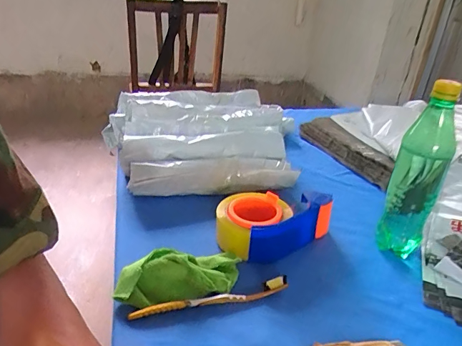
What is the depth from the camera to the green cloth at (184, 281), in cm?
47.6
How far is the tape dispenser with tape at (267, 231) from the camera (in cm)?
56.2
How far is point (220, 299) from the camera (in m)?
0.45
